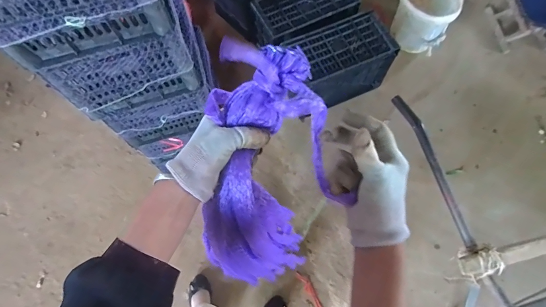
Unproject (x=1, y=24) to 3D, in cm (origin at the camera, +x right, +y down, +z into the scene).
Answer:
(-43.5, -20.6, 50.9)

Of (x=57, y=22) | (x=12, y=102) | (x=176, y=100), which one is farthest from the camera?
(x=12, y=102)

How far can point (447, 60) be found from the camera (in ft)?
5.251

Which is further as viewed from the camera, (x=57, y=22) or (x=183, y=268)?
(x=183, y=268)

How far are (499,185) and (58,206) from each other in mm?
1939

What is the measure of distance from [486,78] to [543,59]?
295mm

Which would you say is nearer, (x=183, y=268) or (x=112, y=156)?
(x=183, y=268)

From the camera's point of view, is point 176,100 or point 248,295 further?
point 248,295

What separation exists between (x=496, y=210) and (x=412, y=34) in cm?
84.9

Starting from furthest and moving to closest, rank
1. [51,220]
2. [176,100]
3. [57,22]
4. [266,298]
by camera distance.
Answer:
[51,220] > [266,298] > [176,100] > [57,22]

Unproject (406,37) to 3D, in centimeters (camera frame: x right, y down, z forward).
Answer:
(63.8, -55.7, 152.5)

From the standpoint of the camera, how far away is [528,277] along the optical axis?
1.231m

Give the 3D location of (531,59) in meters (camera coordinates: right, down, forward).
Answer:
(1.306, -0.476, 1.617)

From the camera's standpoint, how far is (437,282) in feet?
4.110

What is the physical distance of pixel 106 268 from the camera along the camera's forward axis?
1.048ft

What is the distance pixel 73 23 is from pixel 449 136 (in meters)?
1.538

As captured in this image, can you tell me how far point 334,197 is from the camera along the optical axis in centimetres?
36.3

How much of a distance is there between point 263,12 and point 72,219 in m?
1.254

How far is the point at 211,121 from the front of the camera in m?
0.361

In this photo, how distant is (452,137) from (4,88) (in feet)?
7.653

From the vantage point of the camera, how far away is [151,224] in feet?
1.121

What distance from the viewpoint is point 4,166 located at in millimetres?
1555

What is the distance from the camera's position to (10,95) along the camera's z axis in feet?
5.502
